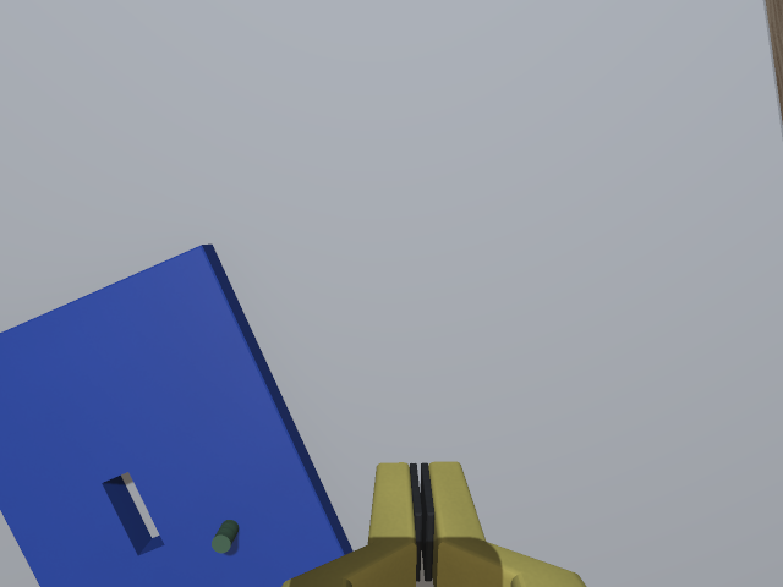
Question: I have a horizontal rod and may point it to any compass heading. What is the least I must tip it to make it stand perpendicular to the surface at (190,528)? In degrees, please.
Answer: 90°.

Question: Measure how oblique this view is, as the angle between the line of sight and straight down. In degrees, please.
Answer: 6°.

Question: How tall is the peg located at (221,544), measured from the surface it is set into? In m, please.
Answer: 0.009 meters.

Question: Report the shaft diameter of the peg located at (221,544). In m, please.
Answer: 0.006 meters.

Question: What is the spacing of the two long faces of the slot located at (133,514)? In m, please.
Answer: 0.009 meters.

